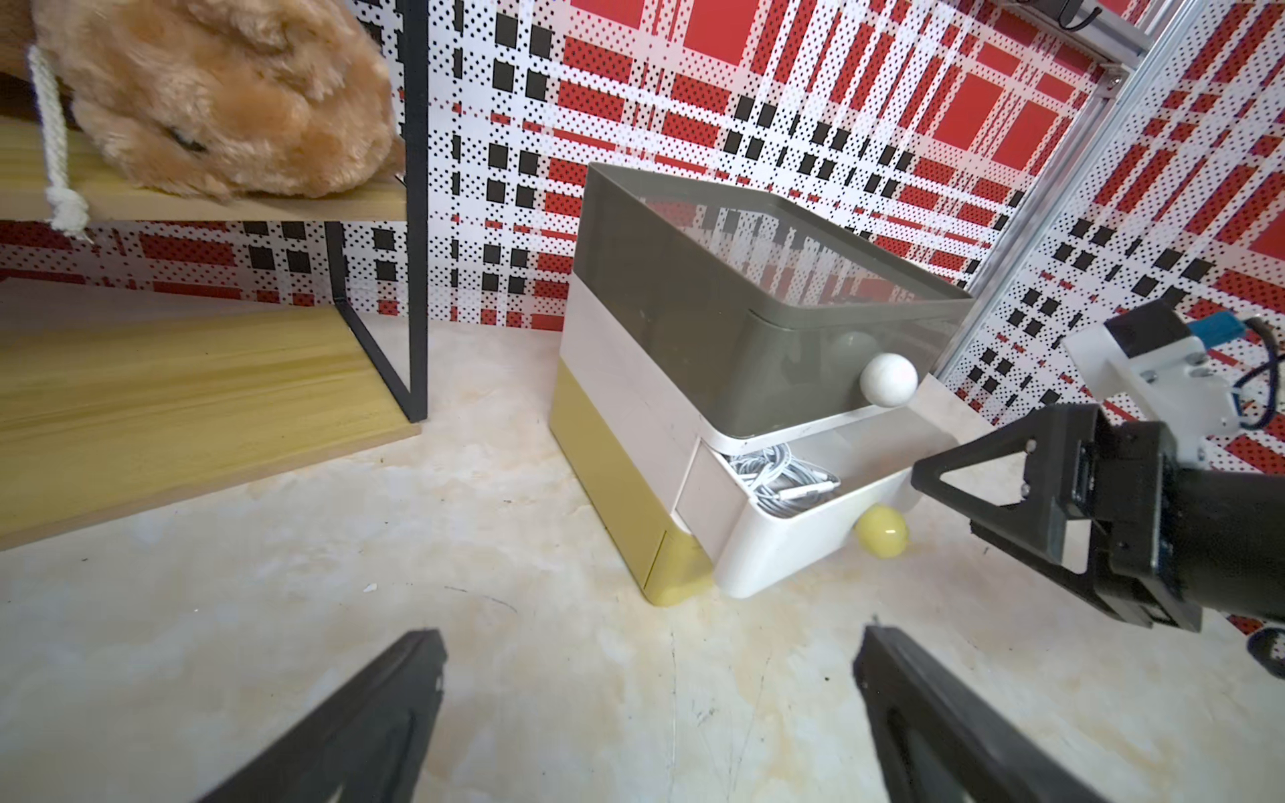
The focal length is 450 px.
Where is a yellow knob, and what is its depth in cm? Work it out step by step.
Location: (881, 528)
Edge pixels: (865, 548), (901, 515)
Size in pixels = sqrt((901 - 865)**2 + (548 - 515)**2) = 49 px
True size ~ 2.7 cm
Depth = focal length * true size / size in pixels = 450 * 2.7 / 49 = 24.8 cm
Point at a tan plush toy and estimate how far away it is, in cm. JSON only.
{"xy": [229, 96], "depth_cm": 17.9}
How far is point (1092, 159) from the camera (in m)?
0.627
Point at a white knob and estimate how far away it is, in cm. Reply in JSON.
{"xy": [890, 377], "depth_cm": 24.5}
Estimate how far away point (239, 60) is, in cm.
17.4
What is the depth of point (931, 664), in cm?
8.0
